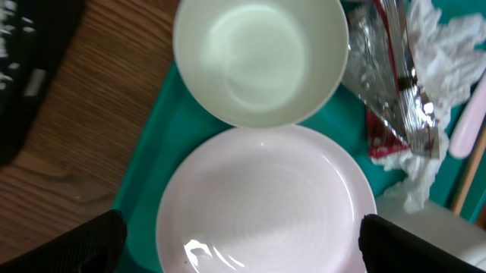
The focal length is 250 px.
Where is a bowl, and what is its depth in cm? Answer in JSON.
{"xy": [260, 48], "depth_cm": 20.4}
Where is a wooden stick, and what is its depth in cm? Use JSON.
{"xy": [473, 158], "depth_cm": 22.9}
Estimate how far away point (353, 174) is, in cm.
21.3
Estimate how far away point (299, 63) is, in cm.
20.8
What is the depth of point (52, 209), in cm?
21.4
